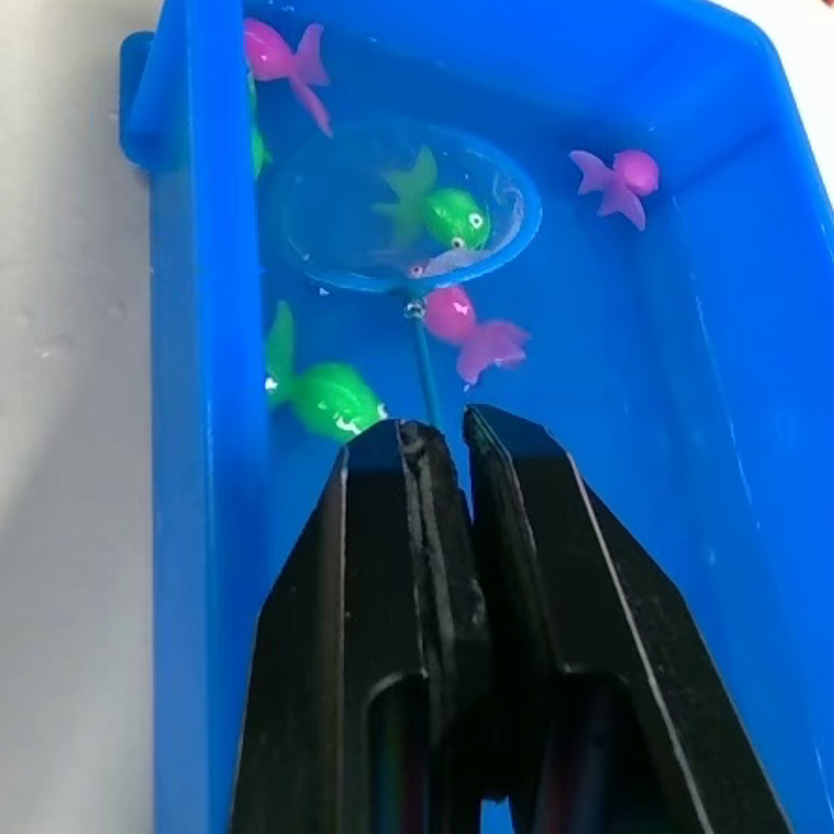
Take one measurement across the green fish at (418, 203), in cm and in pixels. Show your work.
Real size ≈ 2.8 cm
Endpoints: (394, 173), (456, 248)
Size in pixels = √((456 - 394)² + (248 - 173)²) = 97 px
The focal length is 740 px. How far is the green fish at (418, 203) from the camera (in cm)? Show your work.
Distance from the camera = focal length · real size / size in pixels = 740 · 2.8 / 97 = 21.4 cm
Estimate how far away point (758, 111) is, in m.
0.237
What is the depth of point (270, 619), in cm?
6.3
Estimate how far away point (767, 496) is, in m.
0.231
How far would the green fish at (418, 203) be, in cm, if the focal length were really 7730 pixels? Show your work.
Distance from the camera = focal length · real size / size in pixels = 7730 · 2.8 / 97 = 223.1 cm
